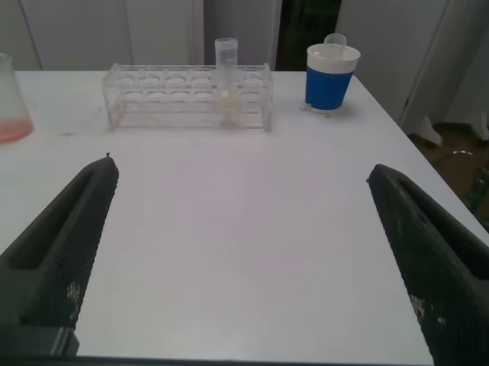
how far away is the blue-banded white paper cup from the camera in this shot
18.4 inches
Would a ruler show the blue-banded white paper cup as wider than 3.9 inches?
nope
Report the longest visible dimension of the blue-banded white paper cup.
4.6 inches
